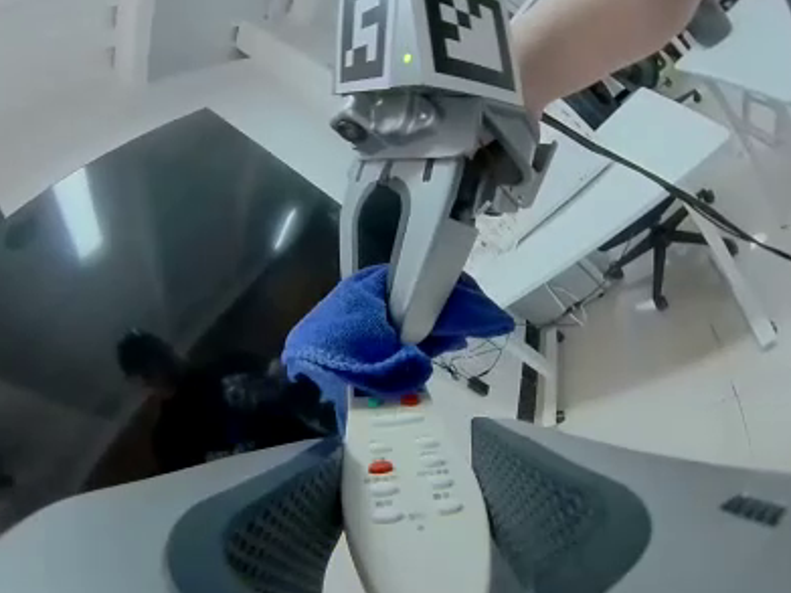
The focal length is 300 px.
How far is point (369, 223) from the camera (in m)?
0.173
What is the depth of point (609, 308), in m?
1.402
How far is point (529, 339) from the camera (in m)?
1.562
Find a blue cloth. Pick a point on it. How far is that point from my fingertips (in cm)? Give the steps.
Where the fingertips would meet: pixel (423, 417), depth ≈ 11.0 cm
Blue cloth: pixel (344, 345), depth ≈ 12.6 cm
Forward = object depth - fingertip depth = 12.6 - 11.0 = 1.6 cm
Right of the fingertips ≈ -3.2 cm
Down from the fingertips ≈ -2.4 cm
Distance = sqrt(forward^2 + right^2 + down^2) = sqrt(1.6^2 + (-3.2)^2 + (-2.4)^2) = 4.3 cm
